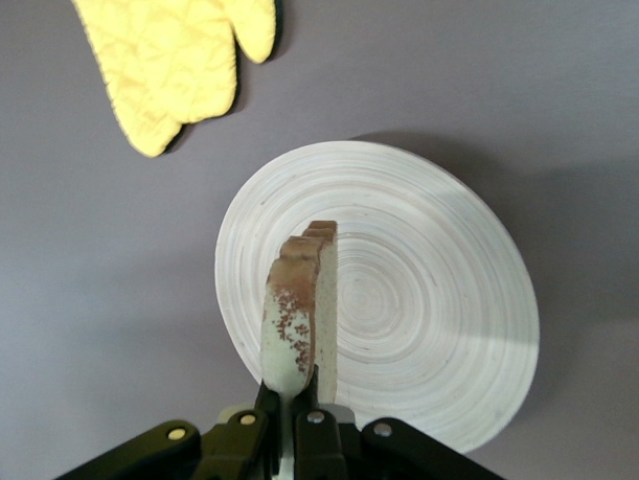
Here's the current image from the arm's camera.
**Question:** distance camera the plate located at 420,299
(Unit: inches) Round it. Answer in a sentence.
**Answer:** Relative to the camera, the plate located at 420,299 sits at a depth of 13 inches.

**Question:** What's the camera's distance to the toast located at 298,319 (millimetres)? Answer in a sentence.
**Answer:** The distance between the lens and the toast located at 298,319 is 132 millimetres.

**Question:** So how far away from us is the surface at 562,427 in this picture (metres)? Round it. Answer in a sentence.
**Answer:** The z-distance from the camera to the surface at 562,427 is 0.34 metres.

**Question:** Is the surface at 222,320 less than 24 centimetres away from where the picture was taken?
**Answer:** No.

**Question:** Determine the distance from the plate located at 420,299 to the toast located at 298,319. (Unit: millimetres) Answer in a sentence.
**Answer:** The vector from the plate located at 420,299 to the toast located at 298,319 has a length of 230 millimetres.

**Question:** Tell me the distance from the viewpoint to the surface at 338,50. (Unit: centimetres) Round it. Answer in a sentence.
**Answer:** The surface at 338,50 appears at a camera distance of 34 centimetres.

